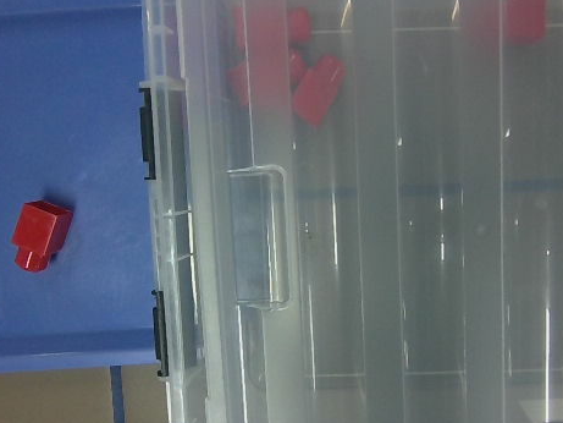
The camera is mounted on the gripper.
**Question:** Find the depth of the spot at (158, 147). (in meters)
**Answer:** around 0.305 meters

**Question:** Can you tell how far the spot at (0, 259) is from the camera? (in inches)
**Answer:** around 21.0 inches

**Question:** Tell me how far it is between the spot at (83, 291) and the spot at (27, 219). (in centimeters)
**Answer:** around 8.0 centimeters

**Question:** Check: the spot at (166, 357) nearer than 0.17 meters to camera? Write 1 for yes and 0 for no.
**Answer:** 0

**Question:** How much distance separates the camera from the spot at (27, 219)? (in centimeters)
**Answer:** around 50.2 centimeters

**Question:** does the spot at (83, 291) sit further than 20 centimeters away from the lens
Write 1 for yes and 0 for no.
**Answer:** 1

